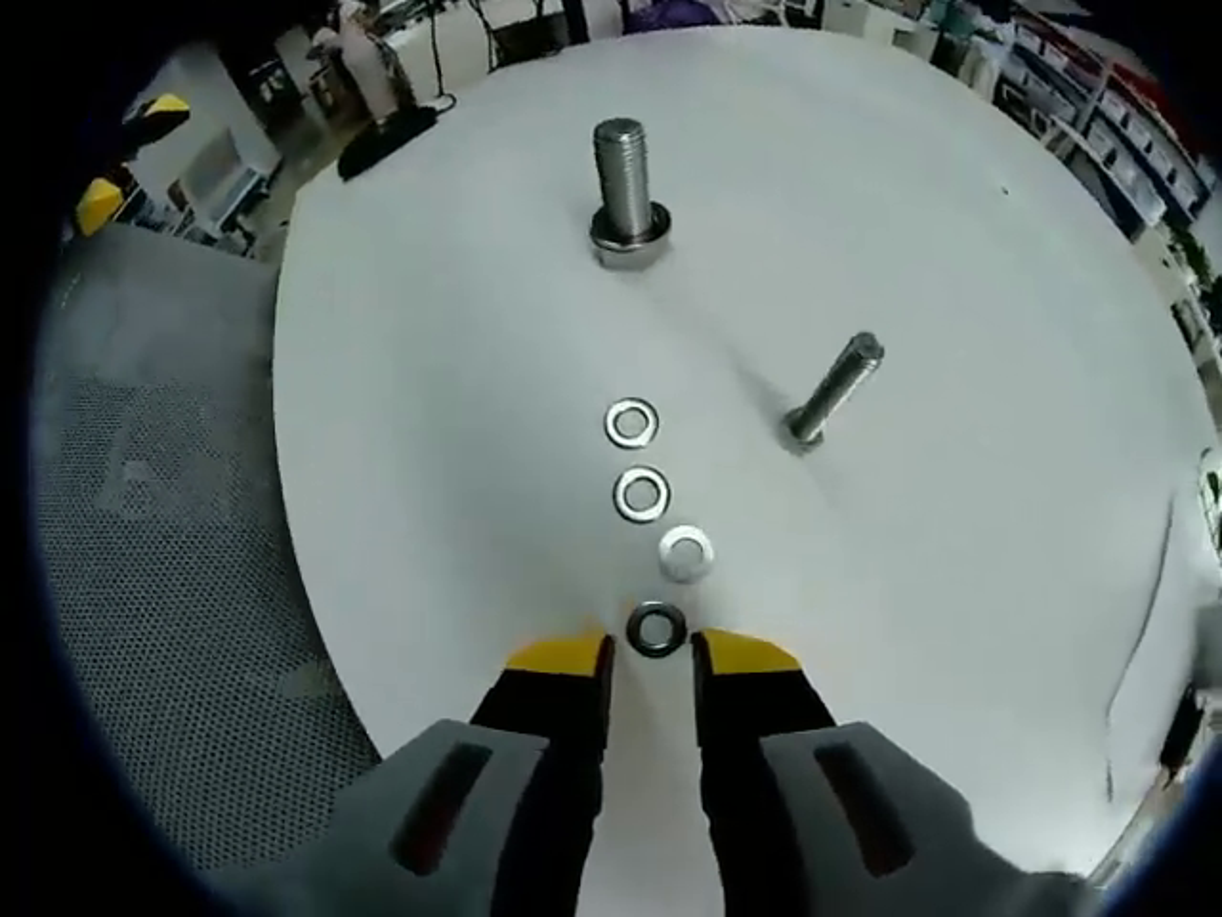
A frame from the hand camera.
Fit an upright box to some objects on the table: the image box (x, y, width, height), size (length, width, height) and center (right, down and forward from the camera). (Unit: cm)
- silver metal bolt: [785, 332, 99, 117], [1.4, 0.8, 6.1], [6.3, -1.7, 10.6] cm

